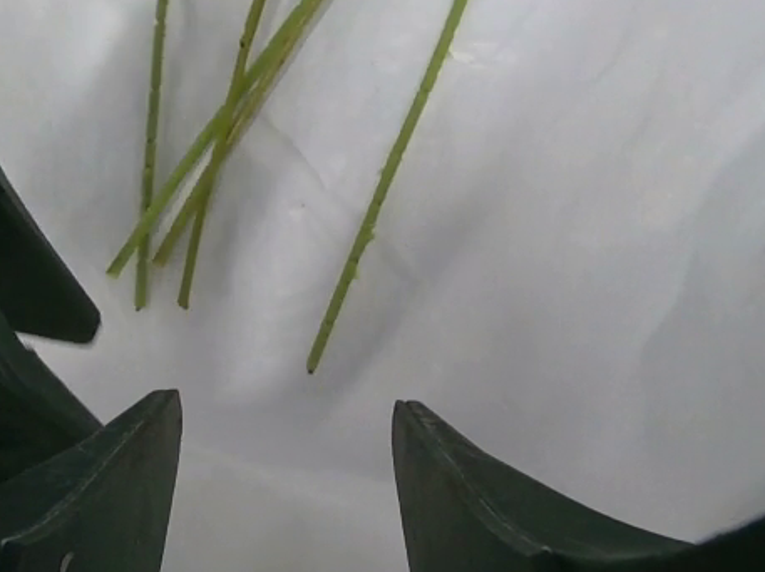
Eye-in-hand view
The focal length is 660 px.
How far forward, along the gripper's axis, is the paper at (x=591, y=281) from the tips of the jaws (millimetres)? roughly 109 millimeters
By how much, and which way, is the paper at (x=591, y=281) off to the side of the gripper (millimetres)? right by 126 millimeters
